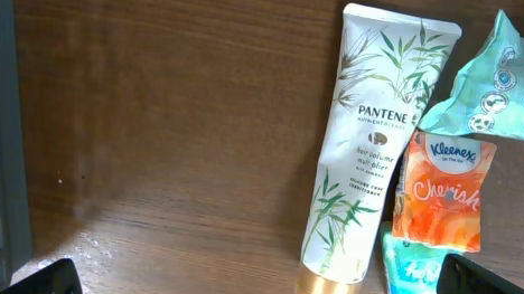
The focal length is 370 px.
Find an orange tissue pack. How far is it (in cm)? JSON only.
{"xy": [446, 164], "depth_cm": 23.8}
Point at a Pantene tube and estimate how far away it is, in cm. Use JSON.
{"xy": [396, 47], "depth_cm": 23.4}
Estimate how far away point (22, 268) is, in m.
0.343
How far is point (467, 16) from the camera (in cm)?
24.3
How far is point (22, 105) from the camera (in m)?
0.302
